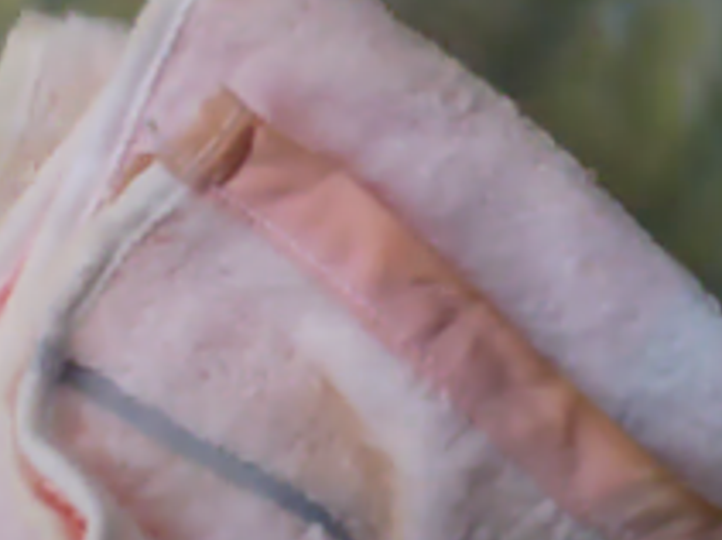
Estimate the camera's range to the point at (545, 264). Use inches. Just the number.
8.7

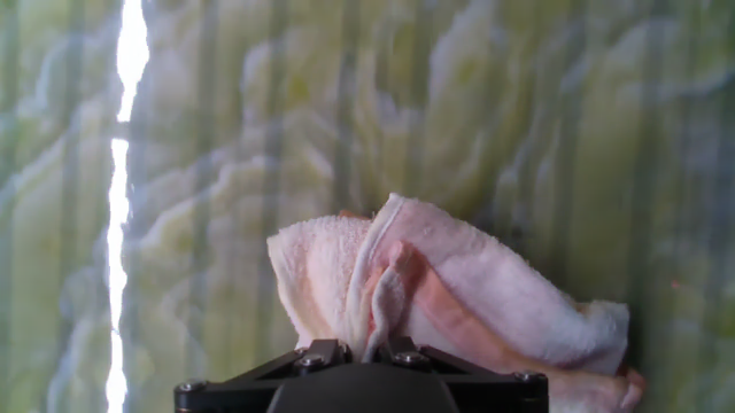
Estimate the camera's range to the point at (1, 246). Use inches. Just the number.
12.2

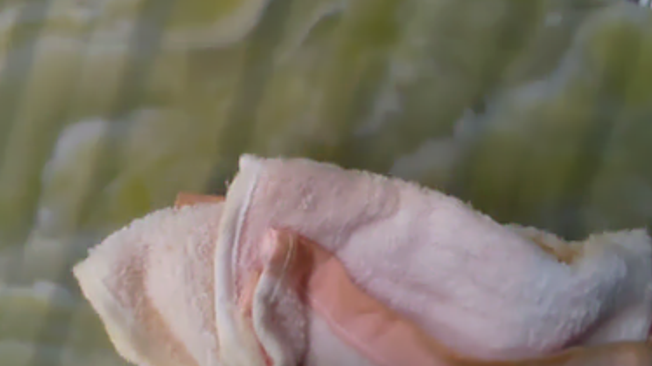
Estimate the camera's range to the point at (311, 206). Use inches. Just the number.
7.8

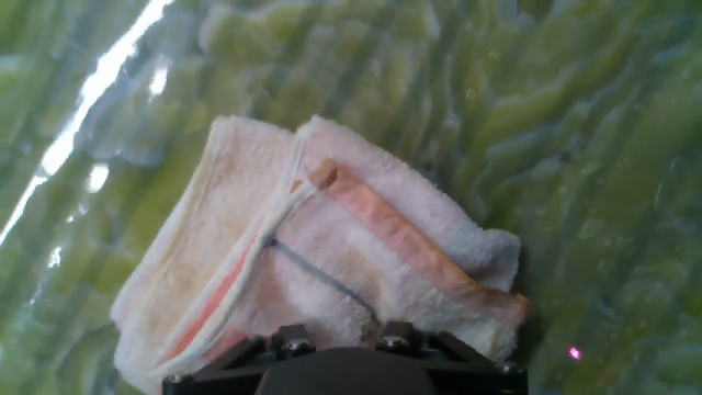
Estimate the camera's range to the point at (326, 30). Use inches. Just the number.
11.0

